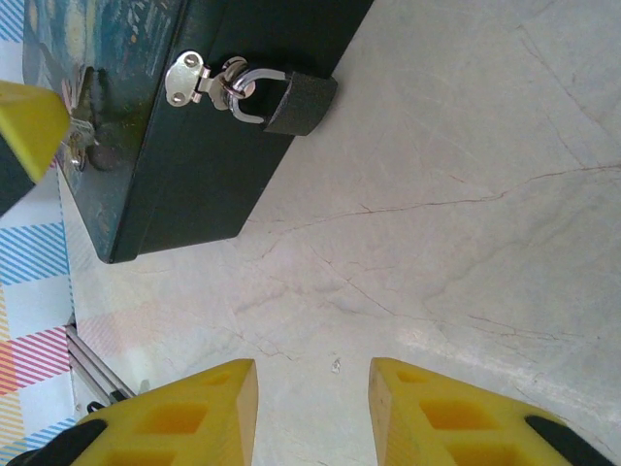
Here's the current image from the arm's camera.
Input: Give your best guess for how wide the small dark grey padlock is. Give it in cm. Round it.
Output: 3
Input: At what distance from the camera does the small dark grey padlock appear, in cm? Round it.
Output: 17
